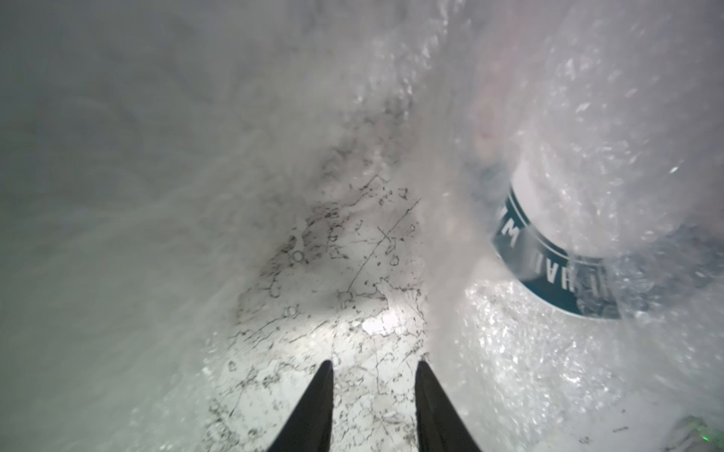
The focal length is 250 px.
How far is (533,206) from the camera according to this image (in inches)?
5.07

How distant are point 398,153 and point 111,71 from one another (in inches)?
4.62

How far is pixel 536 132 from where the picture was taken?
0.121 metres

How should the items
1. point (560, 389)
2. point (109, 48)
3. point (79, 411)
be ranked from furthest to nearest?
point (560, 389) > point (79, 411) > point (109, 48)

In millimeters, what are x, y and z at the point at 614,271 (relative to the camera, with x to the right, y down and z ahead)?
(138, 22, 141)

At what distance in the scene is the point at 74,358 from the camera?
115mm

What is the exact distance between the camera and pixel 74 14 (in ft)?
0.306

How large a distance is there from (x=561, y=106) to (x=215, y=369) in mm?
206

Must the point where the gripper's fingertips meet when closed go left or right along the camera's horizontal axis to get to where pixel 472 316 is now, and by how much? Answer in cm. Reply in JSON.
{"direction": "right", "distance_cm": 5.6}

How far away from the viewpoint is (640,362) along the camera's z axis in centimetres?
15.7

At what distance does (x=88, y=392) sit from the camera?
118mm

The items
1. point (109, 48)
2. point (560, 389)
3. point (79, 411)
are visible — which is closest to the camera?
point (109, 48)

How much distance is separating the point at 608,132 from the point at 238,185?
7.04 inches

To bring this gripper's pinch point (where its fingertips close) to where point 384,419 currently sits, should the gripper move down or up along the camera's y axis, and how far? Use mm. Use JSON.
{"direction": "down", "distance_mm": 50}

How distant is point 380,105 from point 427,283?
84 mm

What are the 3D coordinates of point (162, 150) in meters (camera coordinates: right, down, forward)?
(-0.086, -0.030, 0.105)

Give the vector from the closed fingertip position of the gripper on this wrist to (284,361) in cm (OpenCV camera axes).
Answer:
(-4.3, 1.2, 3.3)

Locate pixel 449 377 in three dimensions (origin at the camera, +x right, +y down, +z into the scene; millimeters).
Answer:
(45, 78, 143)

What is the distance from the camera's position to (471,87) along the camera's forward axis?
11.4 cm

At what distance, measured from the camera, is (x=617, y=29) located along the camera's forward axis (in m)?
0.117

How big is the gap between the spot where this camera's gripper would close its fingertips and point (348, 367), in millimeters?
44

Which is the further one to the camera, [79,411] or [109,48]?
[79,411]

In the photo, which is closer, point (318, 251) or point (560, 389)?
point (318, 251)

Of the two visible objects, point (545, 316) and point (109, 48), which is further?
point (545, 316)

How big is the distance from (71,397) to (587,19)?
28.9 cm

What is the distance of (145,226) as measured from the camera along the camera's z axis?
4.29 inches

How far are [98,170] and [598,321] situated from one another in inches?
10.18
